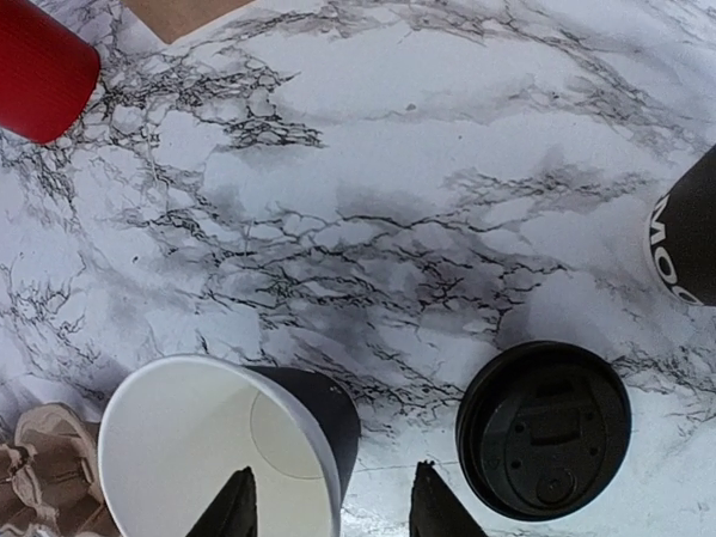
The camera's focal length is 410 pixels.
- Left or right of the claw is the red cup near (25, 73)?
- Left
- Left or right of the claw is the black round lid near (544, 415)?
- Right
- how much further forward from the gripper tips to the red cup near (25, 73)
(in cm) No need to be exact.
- 21 cm
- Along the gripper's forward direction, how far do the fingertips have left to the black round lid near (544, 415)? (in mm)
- 53 mm
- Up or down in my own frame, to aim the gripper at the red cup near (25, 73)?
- Up
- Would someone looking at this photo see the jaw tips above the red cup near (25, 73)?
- No
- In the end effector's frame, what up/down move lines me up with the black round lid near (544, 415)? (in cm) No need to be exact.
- 3 cm down
